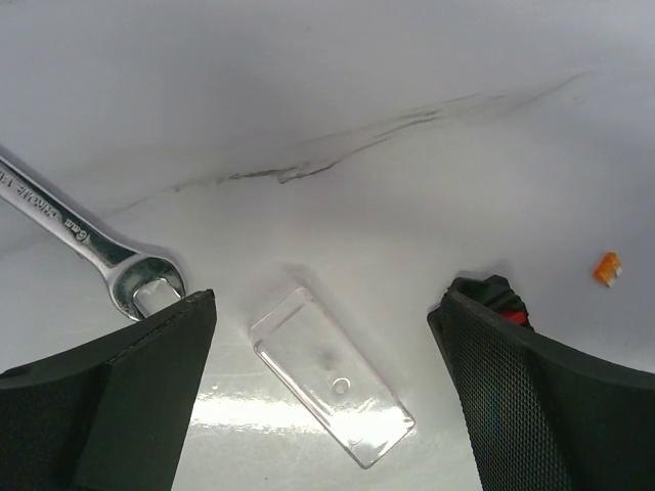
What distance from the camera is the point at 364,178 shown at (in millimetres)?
211

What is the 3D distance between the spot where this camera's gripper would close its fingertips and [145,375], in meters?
0.07

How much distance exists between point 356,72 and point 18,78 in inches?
5.92

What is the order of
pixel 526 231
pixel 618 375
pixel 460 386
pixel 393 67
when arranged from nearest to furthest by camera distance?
1. pixel 618 375
2. pixel 460 386
3. pixel 393 67
4. pixel 526 231

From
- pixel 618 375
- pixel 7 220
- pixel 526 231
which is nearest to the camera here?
pixel 618 375

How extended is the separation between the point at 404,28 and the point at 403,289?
139 millimetres

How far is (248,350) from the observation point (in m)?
0.20

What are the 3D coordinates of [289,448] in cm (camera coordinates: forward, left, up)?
(21.6, 2.1, -10.9)

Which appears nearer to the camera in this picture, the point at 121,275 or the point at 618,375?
the point at 618,375

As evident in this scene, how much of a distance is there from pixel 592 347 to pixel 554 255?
0.07 m

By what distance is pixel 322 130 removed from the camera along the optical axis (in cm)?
20.2

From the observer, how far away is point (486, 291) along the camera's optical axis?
23.2 centimetres

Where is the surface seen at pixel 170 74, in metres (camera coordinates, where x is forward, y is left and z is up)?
(0.181, 0.072, 0.079)

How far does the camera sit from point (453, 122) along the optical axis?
8.69 inches

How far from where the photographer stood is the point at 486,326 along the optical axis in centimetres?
10.7

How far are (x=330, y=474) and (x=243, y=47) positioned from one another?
229 millimetres

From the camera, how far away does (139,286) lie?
7.30 inches

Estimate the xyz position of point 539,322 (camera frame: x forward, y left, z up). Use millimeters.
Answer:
(252, -134, -48)

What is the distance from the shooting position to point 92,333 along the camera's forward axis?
18.5cm

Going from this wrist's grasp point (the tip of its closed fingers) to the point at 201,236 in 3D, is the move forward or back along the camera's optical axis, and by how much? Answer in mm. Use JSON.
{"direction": "forward", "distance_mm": 43}

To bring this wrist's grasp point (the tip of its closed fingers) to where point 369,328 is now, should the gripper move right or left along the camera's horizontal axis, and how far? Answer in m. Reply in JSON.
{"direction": "right", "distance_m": 0.030}

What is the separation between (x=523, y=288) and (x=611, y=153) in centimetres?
10.4

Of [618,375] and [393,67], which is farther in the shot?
[393,67]

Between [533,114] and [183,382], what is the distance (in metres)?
0.23

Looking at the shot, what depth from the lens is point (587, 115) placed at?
0.24 m

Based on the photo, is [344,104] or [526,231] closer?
[344,104]

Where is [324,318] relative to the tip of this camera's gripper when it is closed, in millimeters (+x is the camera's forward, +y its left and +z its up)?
(64, -5, -20)
